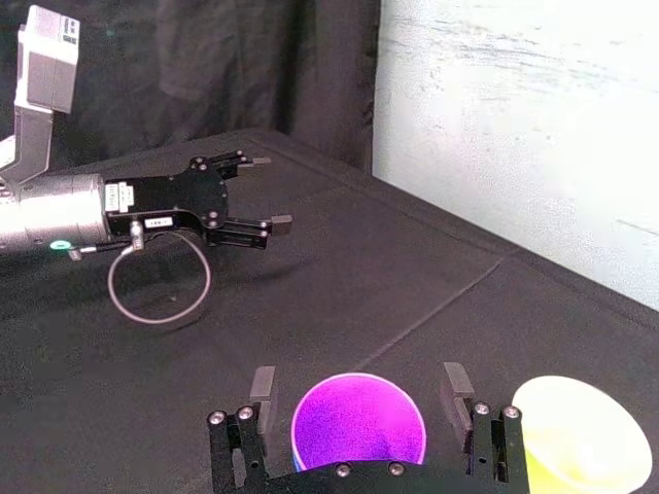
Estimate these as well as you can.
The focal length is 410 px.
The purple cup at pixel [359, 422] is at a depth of 9.2 in.
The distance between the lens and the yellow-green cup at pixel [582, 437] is 9.2 in.
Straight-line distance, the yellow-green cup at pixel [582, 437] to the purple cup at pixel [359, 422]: 5.1 in.
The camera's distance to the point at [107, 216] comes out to 12.5 in.
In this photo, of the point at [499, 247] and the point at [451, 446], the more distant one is the point at [499, 247].
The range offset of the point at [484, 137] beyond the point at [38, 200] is 18.3 in.
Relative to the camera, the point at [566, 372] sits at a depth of 13.1 in.
